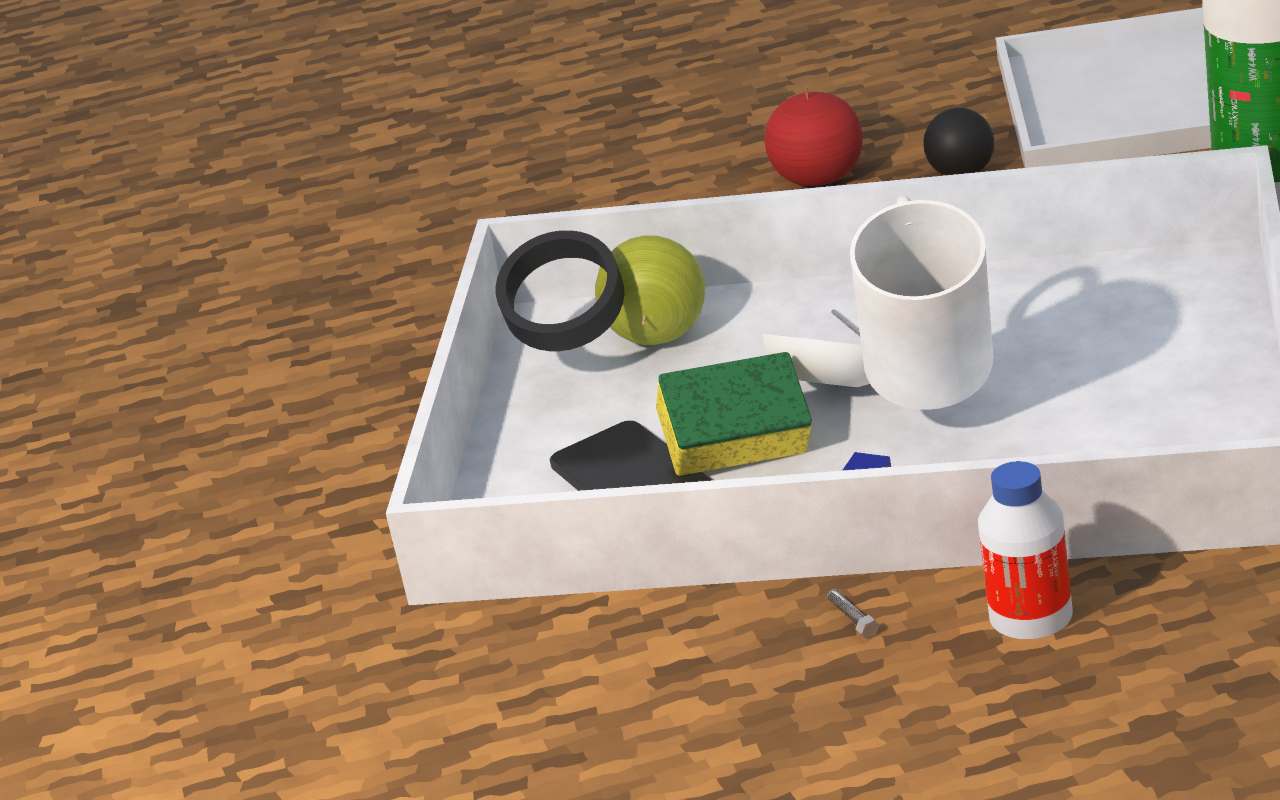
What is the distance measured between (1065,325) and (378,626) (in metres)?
0.554

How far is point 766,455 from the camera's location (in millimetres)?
1949

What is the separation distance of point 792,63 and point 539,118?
231mm

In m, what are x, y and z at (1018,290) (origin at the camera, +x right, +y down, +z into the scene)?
(0.283, -0.082, 2.101)

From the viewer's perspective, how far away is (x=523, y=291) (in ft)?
7.223

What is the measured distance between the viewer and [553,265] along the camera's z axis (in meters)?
2.186

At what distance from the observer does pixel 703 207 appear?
214.5 cm

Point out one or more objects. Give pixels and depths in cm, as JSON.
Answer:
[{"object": "bowl", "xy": [821, 360], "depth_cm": 196.1}, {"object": "ball", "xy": [958, 142], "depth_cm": 223.4}]

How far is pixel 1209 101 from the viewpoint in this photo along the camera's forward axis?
211.1cm

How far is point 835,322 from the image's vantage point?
2104 millimetres

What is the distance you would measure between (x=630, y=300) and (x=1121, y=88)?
531mm

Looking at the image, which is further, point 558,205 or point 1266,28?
point 558,205

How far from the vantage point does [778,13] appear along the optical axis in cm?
260.0

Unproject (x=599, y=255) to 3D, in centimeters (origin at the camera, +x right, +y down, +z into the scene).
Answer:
(-3.0, -10.6, 206.2)

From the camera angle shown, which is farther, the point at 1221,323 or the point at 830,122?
the point at 830,122

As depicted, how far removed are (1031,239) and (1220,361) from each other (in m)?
0.214

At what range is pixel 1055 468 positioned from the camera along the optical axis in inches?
69.83

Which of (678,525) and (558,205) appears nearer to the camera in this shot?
(678,525)
